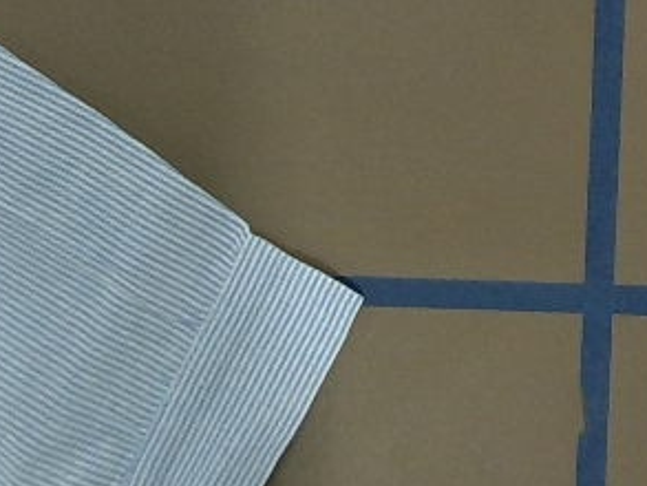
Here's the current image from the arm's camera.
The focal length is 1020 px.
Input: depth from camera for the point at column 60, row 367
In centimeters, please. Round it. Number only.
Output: 34
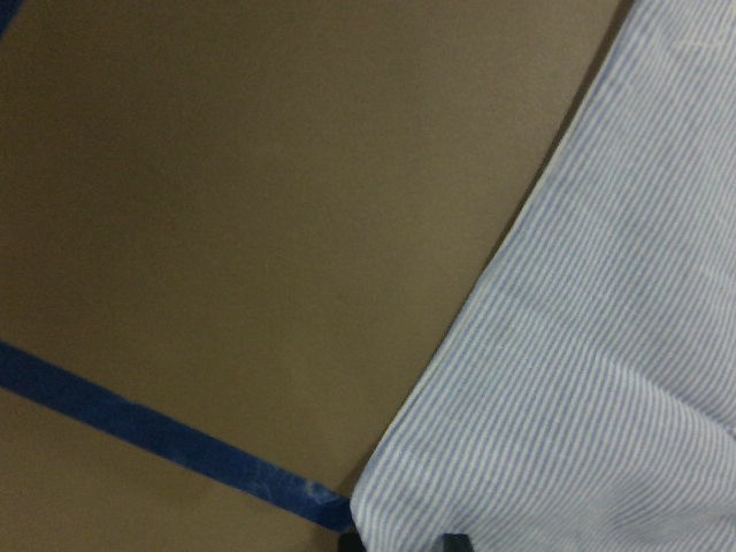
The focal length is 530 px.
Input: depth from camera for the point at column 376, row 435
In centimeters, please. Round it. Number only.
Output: 15
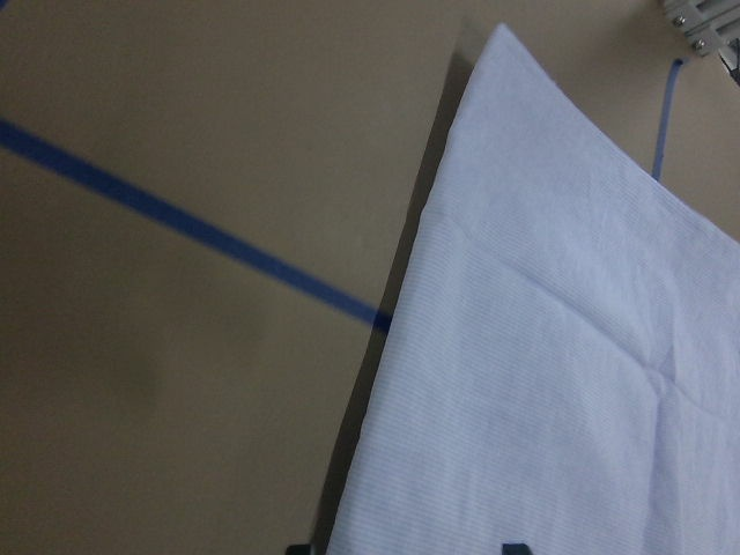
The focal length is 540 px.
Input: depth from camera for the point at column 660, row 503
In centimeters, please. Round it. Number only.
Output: 36
